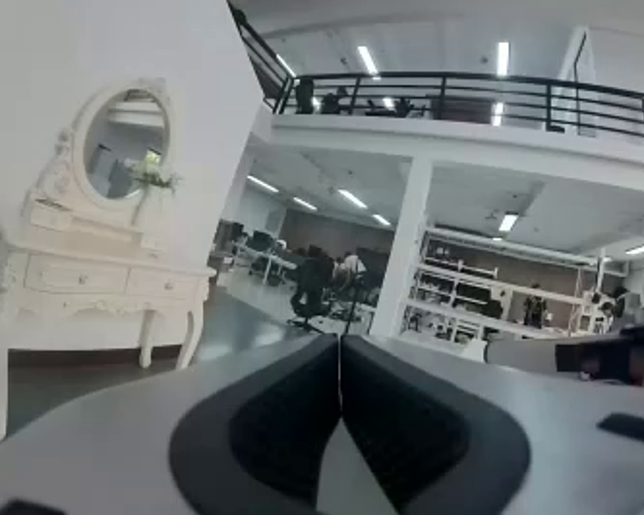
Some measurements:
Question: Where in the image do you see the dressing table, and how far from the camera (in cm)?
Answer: x=89, y=273, 95 centimetres

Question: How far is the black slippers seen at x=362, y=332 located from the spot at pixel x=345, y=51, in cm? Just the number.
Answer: black slippers not visible

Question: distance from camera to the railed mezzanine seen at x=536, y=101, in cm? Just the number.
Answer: 257

